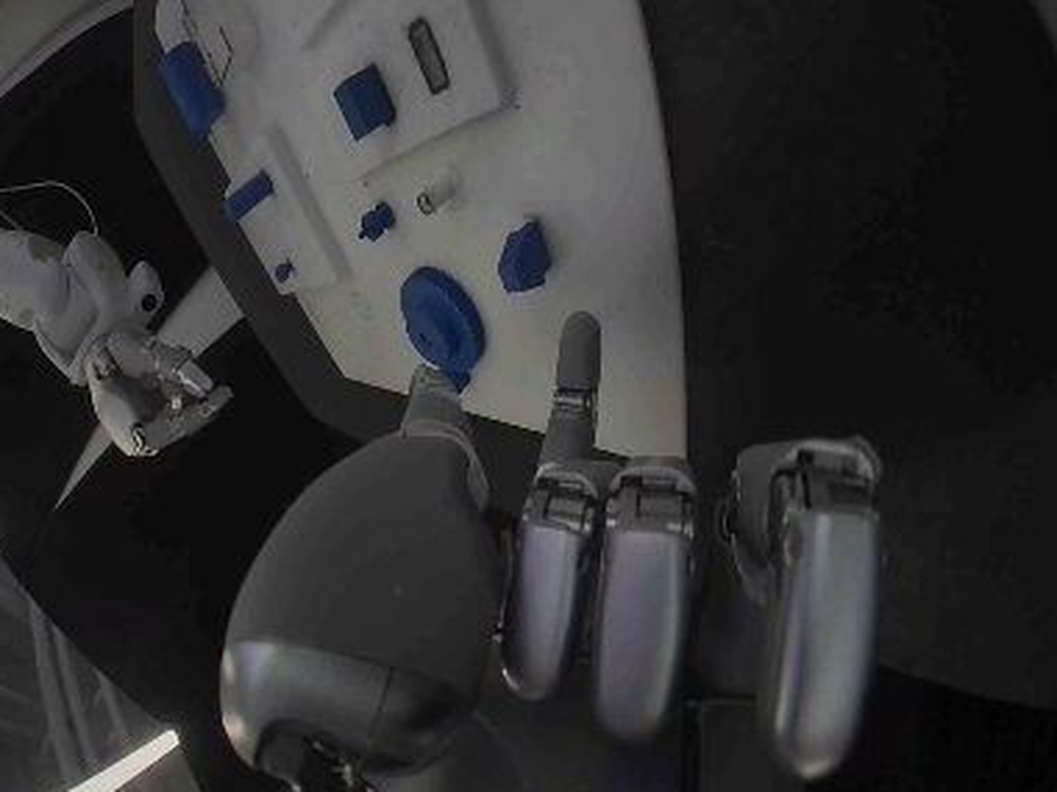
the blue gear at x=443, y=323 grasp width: 6 centimeters
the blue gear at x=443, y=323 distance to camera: 22 centimeters
